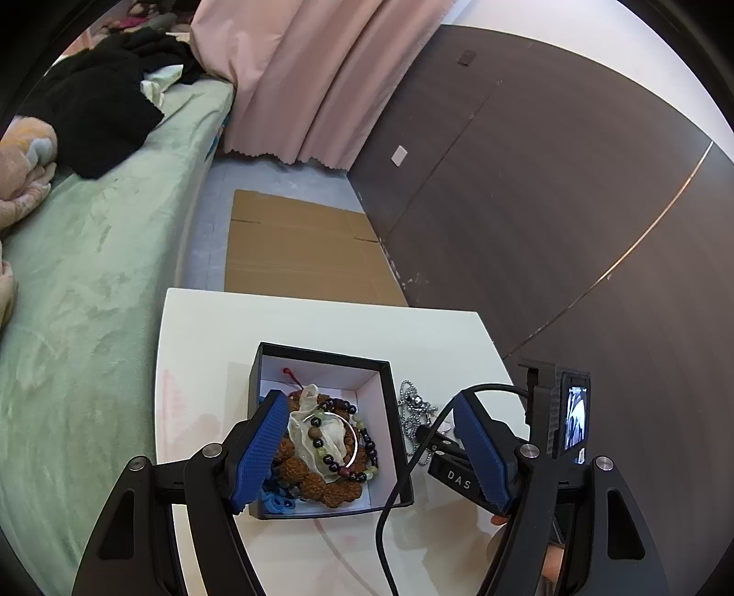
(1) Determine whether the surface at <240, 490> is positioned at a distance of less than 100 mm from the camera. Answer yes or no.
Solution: Yes.
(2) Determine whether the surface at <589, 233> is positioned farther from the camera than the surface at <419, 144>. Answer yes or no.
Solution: No.
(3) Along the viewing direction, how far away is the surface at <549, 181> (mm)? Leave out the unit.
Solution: 594
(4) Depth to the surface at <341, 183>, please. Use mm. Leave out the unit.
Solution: 1482
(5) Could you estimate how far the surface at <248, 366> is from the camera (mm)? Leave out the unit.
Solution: 218
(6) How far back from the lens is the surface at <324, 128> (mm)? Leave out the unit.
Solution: 1204
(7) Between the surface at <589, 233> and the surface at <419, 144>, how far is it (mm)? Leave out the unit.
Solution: 820
